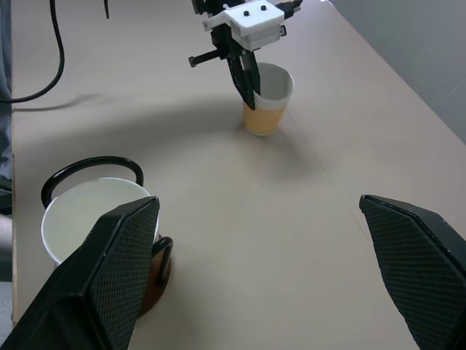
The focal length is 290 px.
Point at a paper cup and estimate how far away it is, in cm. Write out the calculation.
Location: (277, 84)
Endpoints: (254, 134), (279, 66)
Size in pixels = √((279 − 254)² + (134 − 66)²) = 72 px
True size ≈ 10.3 cm
Distance from the camera = focal length × true size ÷ size in pixels = 290 × 10.3 ÷ 72 = 41.5 cm
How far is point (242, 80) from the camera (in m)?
0.362
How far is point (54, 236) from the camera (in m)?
0.182
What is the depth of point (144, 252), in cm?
9.0
